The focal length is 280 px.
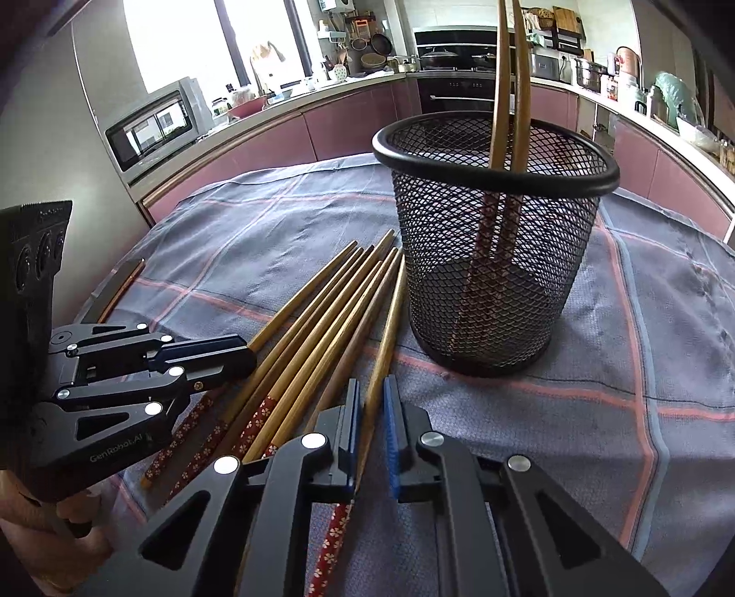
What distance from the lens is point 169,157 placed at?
0.634 meters

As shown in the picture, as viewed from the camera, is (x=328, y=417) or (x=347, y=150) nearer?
(x=328, y=417)

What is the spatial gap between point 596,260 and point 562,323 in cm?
7.0

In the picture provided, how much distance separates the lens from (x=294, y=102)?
0.833m

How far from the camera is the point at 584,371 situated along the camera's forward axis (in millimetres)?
108

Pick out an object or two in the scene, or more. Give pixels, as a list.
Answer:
- black wire-mesh cup [494, 256]

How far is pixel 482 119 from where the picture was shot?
4.05 inches

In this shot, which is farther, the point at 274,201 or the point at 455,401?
the point at 274,201

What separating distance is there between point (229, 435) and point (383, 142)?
0.148 meters

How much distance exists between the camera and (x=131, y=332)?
12.6cm

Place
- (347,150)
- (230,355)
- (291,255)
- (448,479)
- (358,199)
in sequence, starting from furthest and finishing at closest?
1. (347,150)
2. (358,199)
3. (291,255)
4. (230,355)
5. (448,479)

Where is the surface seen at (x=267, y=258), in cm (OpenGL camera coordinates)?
(-8.5, 4.9, -22.0)

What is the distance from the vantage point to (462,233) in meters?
0.076

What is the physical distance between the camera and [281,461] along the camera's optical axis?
2.76 inches

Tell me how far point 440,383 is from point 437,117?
0.413ft

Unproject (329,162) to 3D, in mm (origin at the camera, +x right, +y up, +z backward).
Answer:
(-51, 202, -325)

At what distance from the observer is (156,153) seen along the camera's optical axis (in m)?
0.586

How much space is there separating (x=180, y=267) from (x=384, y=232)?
0.219 metres
